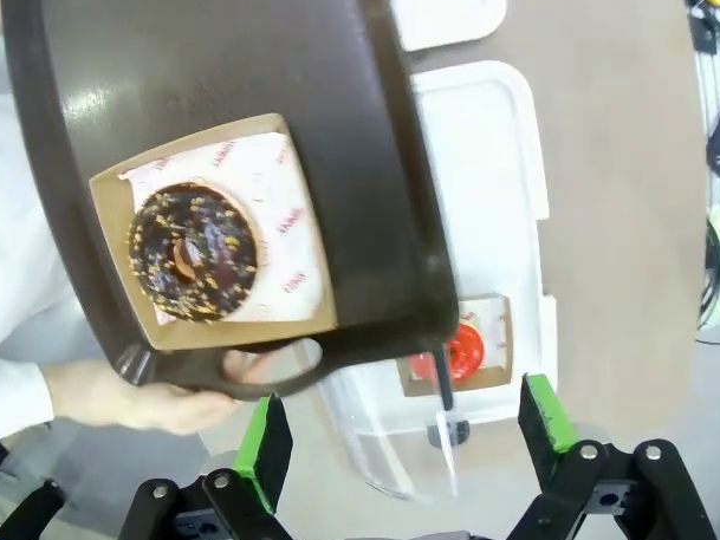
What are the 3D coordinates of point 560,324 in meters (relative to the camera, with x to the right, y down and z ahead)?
(0.264, 0.071, 0.519)

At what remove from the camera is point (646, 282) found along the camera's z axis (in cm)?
48.3

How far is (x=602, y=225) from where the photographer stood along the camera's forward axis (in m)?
0.463

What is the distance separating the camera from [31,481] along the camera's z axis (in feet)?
8.901

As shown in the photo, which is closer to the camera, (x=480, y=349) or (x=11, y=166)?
(x=11, y=166)

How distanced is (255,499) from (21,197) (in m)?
0.474

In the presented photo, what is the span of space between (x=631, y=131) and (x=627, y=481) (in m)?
0.471

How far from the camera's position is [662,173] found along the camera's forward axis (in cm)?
42.7

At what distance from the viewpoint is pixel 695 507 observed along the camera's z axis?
61 mm

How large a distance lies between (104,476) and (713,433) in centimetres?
368.1

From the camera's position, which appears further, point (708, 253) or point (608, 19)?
point (708, 253)

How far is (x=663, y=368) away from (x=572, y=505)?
627 millimetres

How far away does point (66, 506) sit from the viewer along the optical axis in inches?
106.35

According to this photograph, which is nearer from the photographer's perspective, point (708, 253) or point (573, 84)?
point (573, 84)

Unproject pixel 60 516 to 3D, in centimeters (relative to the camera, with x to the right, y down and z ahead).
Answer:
(-282.7, 232.6, 283.7)

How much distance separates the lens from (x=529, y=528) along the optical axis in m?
0.069

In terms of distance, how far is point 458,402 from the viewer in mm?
560
